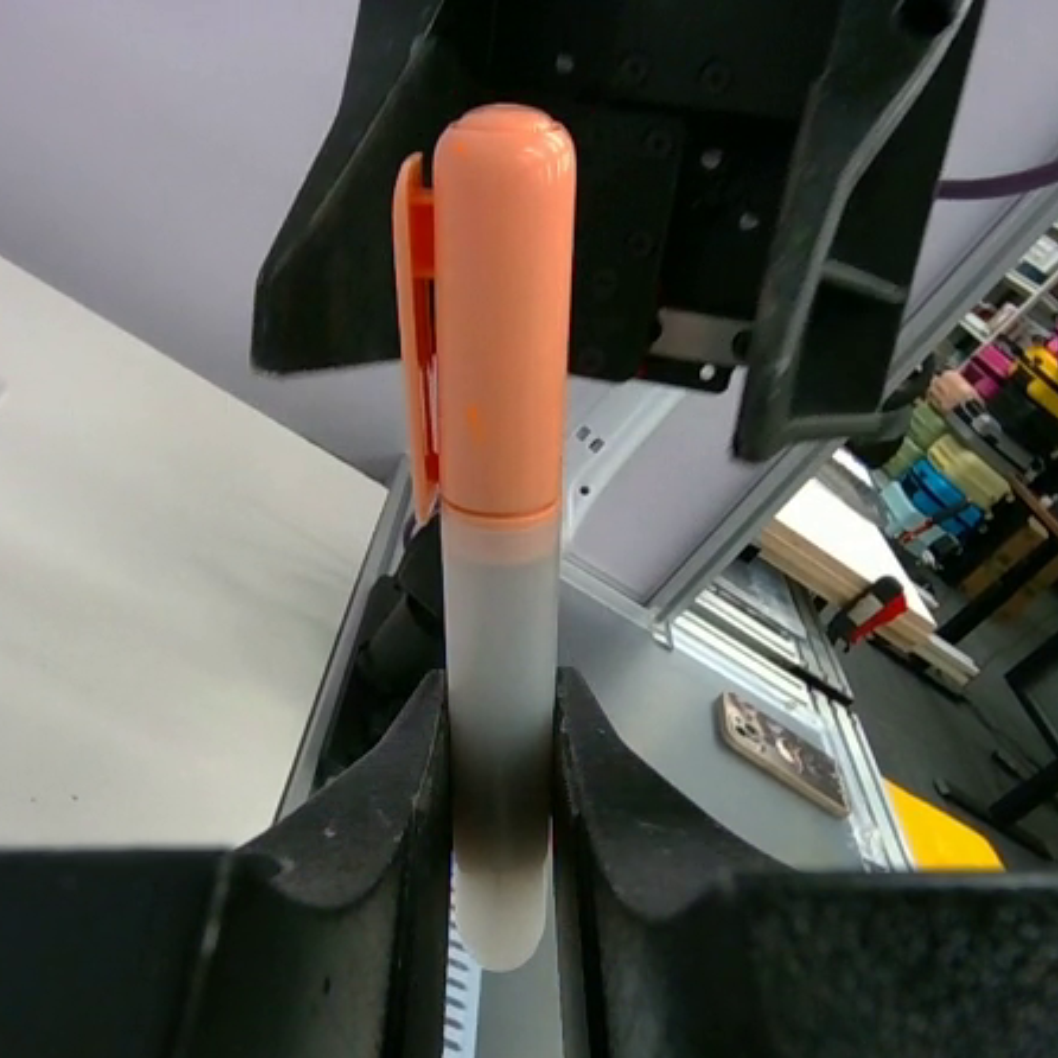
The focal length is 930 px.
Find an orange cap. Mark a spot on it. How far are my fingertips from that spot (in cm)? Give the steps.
Where the fingertips would meet: pixel (498, 690), depth ≈ 14.9 cm
Orange cap: pixel (482, 238), depth ≈ 8.9 cm
Forward = object depth - fingertip depth = 8.9 - 14.9 = -6.0 cm
Right of the fingertips ≈ -0.1 cm
Down from the fingertips ≈ -5.1 cm
Straight-line distance = sqrt(forward^2 + right^2 + down^2) = sqrt((-6.0)^2 + (-0.1)^2 + (-5.1)^2) = 7.9 cm
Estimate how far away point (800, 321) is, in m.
0.116
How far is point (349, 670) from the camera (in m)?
0.604
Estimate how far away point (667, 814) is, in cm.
8.8
